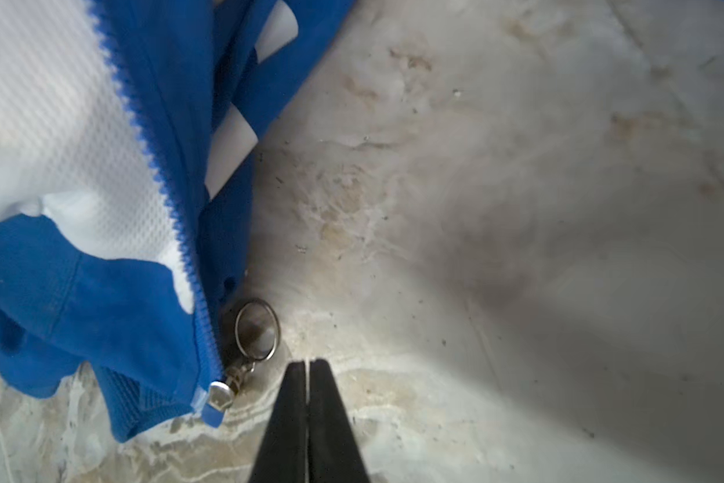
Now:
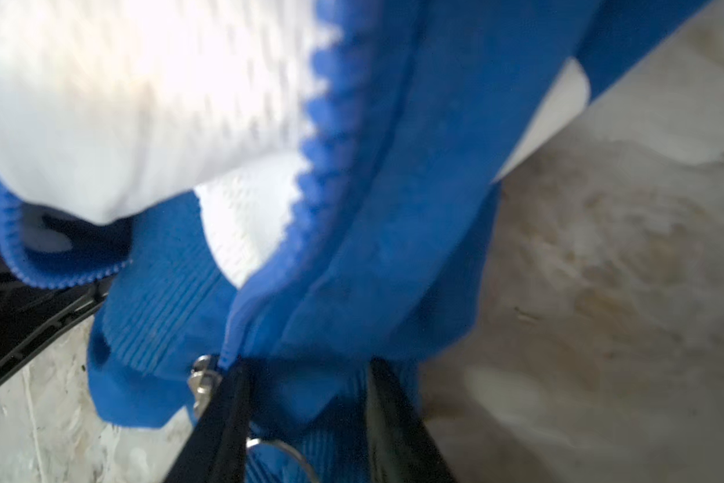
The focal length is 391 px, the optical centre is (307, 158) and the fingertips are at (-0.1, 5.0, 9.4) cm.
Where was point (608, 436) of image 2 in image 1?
[345, 303]
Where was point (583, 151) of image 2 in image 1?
[312, 149]
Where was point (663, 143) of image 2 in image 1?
[342, 138]
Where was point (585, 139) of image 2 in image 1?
[311, 142]
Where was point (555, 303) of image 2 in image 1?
[312, 237]
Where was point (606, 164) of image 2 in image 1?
[322, 154]
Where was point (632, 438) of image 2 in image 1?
[354, 299]
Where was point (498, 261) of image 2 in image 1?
[285, 220]
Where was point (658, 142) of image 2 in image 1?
[340, 138]
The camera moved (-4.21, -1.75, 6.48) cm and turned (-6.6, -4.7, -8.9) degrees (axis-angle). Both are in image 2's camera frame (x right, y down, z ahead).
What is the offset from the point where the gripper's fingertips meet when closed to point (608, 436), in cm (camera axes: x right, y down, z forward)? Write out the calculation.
Same point in image 1: (345, 303)
Lens distortion: small
With the camera's turn undone = (345, 303) rotated by (6.6, 4.7, 8.9) degrees = (357, 261)
Shift in x = 357 - 608 = -251 px
Pixels from centre = 357 - 307 = 50 px
Depth = (focal length × move right - pixels from centre × move ahead) / shift = (391 × (-4.21) - 50 × 6.48) / (-251) = (-1646.11 - 324) / (-251) = -1970.11 / (-251) = 7.8 cm
Right of the camera ≈ 6.1 cm
Down from the camera ≈ 5.2 cm
From the fingertips = (right, down, depth) - fingertips = (6.1, 5.2, 7.8) - (-0.1, 5.0, 9.4) = (6.2, 0.2, -1.6) cm
Would closing now pinch that exact spot? no
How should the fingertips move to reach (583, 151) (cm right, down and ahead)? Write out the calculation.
Same point in image 1: (312, 149)
Lens distortion: small
With the camera's turn undone = (312, 149) rotated by (6.6, 4.7, 8.9) degrees = (349, 107)
Shift in x = 349 - 583 = -234 px
Pixels from centre = 349 - 307 = 42 px
Depth = (focal length × move right - pixels from centre × move ahead) / shift = (391 × (-4.21) - 42 × 6.48) / (-234) = (-1646.11 - 272.16) / (-234) = -1918.27 / (-234) = 8.2 cm
Right of the camera = (x - centre x) × depth / focal length = (583 - 307) × 8.2 / 391 = 5.8 cm
Down from the camera = (y - centre y) × depth / focal length = (151 - 158) × 8.2 / 391 = -0.1 cm
From the fingertips = (right, down, depth) - fingertips = (5.8, -0.1, 8.2) - (-0.1, 5.0, 9.4) = (5.9, -5.1, -1.2) cm
Would closing now pinch that exact spot? no
